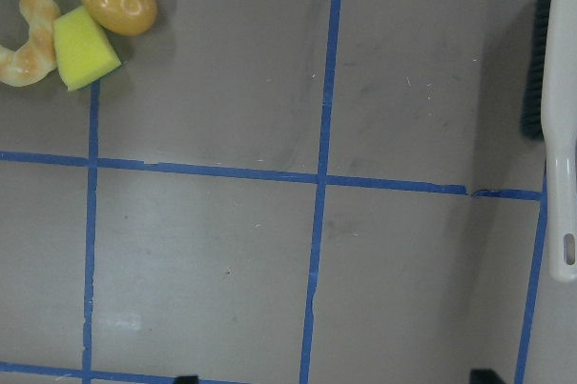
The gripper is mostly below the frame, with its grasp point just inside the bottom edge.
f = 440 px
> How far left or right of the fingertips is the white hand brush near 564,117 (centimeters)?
Right: 22.8 centimeters
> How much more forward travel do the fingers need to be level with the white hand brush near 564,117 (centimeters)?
About 25.9 centimeters
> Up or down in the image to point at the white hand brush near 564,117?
Up
